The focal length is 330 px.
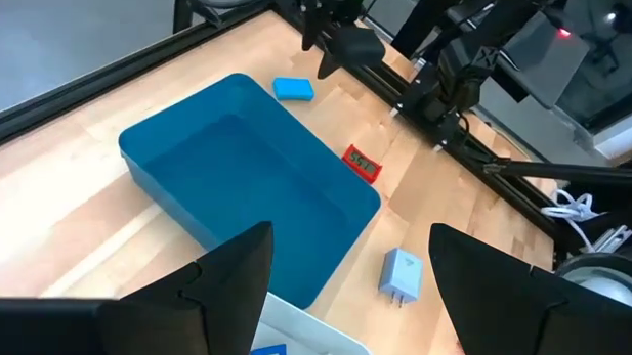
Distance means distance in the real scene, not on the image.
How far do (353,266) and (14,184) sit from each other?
38.3 centimetres

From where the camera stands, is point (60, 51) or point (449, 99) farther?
point (60, 51)

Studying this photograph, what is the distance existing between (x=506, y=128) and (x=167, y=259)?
2687mm

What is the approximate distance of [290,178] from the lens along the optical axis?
18.30 inches

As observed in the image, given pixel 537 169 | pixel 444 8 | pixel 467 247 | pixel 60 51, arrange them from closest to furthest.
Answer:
pixel 467 247
pixel 537 169
pixel 444 8
pixel 60 51

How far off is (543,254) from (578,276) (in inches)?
8.73

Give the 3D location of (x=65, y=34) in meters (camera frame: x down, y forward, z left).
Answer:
(-0.610, 1.409, 1.068)

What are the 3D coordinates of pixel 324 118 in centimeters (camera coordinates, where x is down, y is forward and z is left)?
(-9.8, 55.1, -1.4)

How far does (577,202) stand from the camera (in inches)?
23.74

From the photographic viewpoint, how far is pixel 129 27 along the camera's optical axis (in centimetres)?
156.7

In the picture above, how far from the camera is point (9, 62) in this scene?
49.34 inches

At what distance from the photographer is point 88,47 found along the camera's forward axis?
4.671 feet

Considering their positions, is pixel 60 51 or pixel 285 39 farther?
pixel 60 51

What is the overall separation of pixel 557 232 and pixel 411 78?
0.423 meters

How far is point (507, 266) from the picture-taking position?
0.073 m

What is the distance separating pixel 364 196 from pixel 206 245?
20.3 cm

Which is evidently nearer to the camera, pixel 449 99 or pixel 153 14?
pixel 449 99

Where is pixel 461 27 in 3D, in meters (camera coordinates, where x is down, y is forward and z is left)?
(-0.377, 0.821, -0.364)

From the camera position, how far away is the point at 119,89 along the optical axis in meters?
0.426

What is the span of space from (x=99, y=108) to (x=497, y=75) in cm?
86.0

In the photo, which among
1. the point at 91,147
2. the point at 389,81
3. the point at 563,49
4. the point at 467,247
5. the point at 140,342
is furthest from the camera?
the point at 563,49

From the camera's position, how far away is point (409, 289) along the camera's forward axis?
418 millimetres

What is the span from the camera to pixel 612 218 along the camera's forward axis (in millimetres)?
562
